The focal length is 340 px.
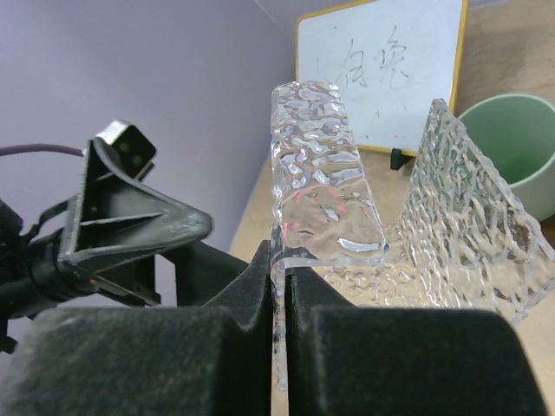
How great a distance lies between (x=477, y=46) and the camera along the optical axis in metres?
0.491

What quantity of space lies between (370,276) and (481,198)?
2.71 inches

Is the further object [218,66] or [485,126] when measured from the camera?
[218,66]

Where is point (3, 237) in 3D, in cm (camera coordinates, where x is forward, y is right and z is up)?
(24.0, -19.9, -1.7)

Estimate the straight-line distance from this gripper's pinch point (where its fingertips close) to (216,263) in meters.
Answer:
0.147

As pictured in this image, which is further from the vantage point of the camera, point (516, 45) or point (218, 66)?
point (218, 66)

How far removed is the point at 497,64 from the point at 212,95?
50.2 centimetres

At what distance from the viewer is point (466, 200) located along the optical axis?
14.7 cm

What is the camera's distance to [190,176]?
0.696 metres

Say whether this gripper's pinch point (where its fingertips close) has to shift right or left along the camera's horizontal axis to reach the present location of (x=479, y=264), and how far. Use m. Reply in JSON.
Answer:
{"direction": "right", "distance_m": 0.086}

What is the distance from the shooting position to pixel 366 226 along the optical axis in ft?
0.364

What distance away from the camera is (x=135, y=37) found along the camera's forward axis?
58.9 cm

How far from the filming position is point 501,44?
1.530 ft

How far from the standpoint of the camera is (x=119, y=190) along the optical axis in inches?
8.92

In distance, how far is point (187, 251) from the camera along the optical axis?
0.295 m

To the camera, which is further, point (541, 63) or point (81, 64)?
point (81, 64)

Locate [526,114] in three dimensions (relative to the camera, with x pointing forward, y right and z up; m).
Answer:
(0.283, 0.205, 0.082)

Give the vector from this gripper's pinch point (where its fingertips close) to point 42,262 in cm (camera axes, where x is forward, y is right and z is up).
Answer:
(10.2, -17.8, -2.1)

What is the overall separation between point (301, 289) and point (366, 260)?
0.085 ft

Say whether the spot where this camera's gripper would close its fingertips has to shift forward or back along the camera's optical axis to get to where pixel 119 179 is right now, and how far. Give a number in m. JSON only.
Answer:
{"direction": "forward", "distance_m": 0.079}

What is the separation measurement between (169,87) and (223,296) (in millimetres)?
643

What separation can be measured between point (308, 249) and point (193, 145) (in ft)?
2.082

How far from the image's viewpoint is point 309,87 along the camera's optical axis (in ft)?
0.498

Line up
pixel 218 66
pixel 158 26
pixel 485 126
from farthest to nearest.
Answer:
pixel 218 66 > pixel 158 26 > pixel 485 126

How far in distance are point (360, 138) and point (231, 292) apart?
0.490m

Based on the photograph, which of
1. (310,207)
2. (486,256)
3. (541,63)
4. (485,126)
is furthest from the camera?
(541,63)

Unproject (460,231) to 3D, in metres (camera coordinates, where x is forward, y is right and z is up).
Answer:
(0.154, 0.081, -0.009)
